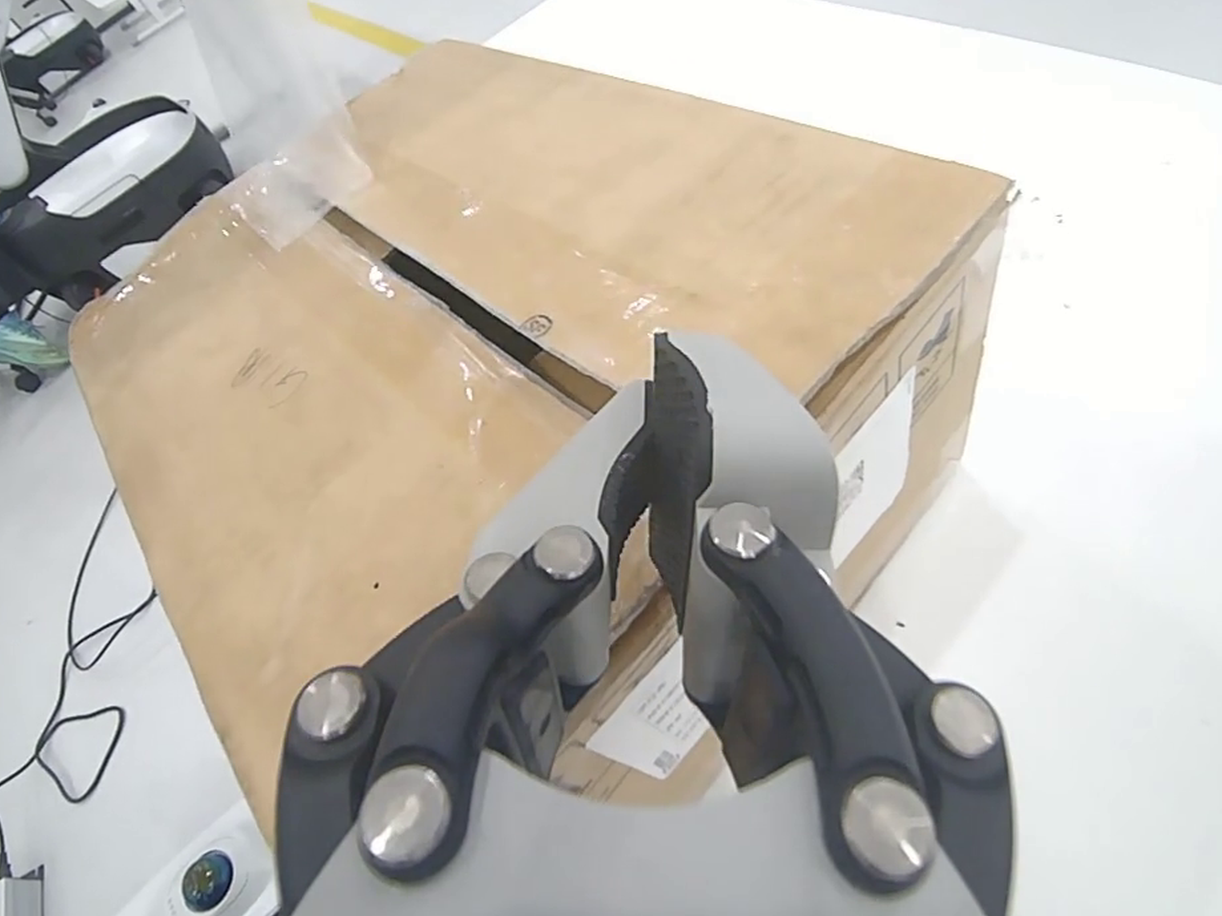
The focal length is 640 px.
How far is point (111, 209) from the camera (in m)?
1.698
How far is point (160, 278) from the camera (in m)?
0.273
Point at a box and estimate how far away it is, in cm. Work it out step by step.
Position in the image: (315, 422)
Edge pixels: (135, 525), (1001, 179)
Apparent size = √((1001 − 135)² + (525 − 179)²) = 933 px
Real size ≈ 27.2 cm
Distance from the camera = focal length × real size ÷ apparent size = 640 × 27.2 ÷ 933 = 18.7 cm
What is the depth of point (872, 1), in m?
1.613
